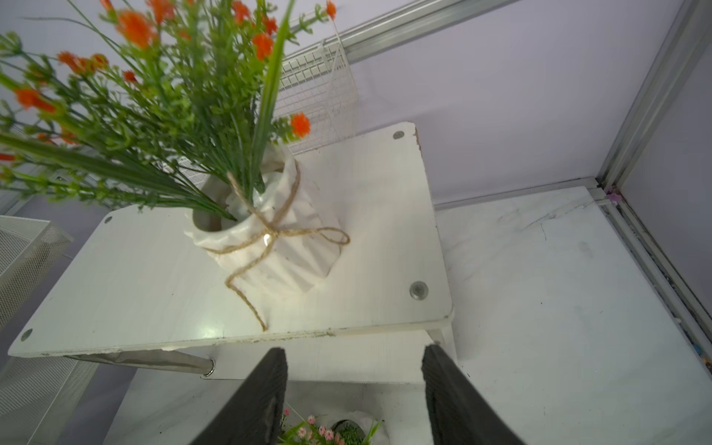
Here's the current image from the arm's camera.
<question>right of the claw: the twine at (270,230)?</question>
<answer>no</answer>
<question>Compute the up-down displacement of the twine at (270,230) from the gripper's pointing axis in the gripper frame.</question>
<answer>1.6 centimetres up</answer>
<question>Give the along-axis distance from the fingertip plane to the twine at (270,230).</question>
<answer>6.6 centimetres</answer>
